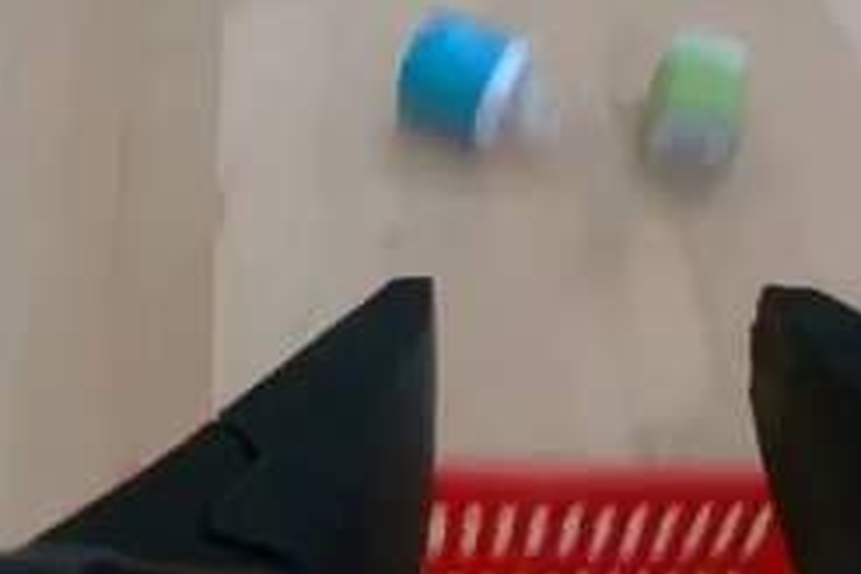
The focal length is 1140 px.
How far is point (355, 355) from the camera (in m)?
0.086
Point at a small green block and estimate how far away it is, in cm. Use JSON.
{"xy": [694, 99], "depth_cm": 35.4}
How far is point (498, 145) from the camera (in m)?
0.361
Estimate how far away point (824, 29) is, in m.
0.434
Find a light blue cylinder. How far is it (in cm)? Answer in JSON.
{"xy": [463, 78], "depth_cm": 34.3}
